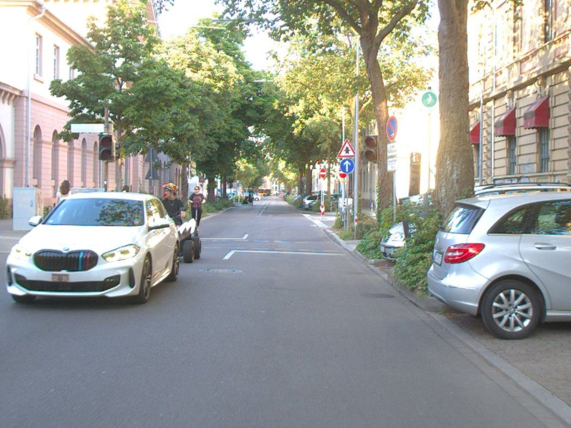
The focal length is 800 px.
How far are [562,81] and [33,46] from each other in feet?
79.9

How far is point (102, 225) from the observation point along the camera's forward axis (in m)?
11.5

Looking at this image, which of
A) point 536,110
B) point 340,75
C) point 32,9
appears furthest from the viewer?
point 32,9

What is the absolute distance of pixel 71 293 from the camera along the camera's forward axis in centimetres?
1039

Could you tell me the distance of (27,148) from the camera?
36.5 meters

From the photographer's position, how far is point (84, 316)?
998cm

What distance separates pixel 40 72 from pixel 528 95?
23.3 metres

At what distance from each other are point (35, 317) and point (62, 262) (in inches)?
36.1

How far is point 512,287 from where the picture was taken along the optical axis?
868cm

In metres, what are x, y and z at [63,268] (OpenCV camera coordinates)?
(-2.86, 0.67, 10.37)

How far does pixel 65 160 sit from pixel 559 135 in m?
27.5

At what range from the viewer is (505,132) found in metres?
28.7

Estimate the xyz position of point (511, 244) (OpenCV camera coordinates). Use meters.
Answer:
(2.49, 0.32, 8.78)

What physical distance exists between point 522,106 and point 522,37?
94.3 inches

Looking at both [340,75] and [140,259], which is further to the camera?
[340,75]

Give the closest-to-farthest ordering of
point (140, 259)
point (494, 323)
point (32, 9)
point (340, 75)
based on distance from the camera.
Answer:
point (494, 323)
point (140, 259)
point (340, 75)
point (32, 9)

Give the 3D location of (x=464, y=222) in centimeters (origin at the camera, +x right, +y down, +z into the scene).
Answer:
(201, 9, 898)

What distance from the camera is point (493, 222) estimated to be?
29.2 ft

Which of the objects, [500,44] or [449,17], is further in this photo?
[500,44]

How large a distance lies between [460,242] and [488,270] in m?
0.42

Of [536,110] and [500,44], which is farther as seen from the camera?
[500,44]

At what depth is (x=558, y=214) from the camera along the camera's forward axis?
350 inches

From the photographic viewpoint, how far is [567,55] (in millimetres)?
22661
